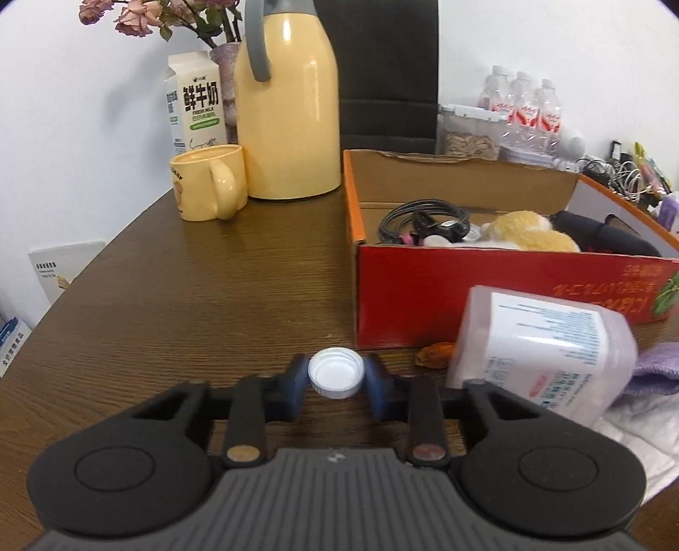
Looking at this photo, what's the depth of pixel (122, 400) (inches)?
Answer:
6.0 inches
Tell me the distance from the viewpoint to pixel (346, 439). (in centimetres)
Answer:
14.0 centimetres
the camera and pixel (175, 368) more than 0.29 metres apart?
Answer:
no
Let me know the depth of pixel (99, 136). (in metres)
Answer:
0.545 metres
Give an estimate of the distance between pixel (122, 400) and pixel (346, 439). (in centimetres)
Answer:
13.7 centimetres
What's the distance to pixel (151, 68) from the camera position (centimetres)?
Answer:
47.6 centimetres
